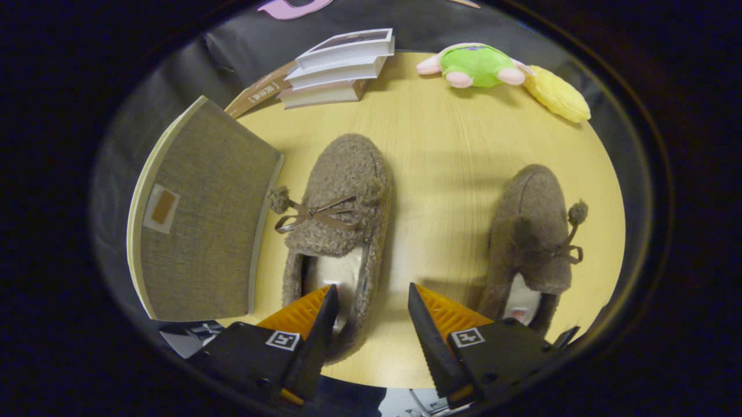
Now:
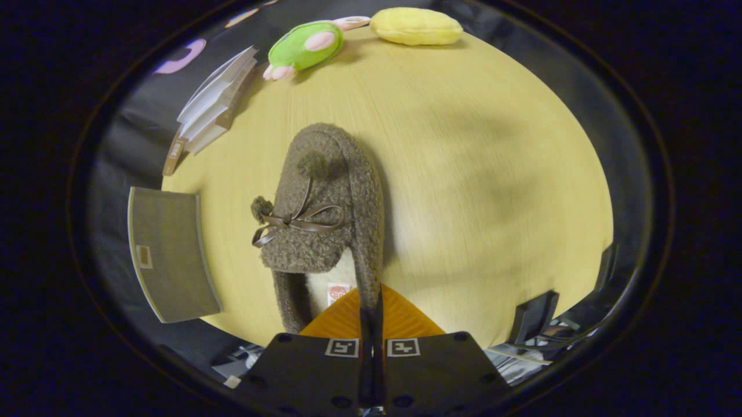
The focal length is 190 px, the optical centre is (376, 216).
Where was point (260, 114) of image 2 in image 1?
[416, 106]
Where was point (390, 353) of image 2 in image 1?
on the gripper
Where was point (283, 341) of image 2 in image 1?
on the gripper
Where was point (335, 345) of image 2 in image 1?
on the gripper
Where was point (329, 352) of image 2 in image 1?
on the gripper
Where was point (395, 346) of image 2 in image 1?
on the gripper
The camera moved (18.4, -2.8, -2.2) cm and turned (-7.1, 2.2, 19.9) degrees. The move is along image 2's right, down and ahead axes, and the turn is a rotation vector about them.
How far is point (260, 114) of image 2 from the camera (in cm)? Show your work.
Same point in image 1: (416, 106)
Lens distortion: too large to triangulate
Estimated depth ≈ 24.4 cm
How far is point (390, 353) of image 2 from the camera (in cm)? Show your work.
Same point in image 1: it moves with the camera, so can't triangulate
Estimated depth ≈ 5.6 cm
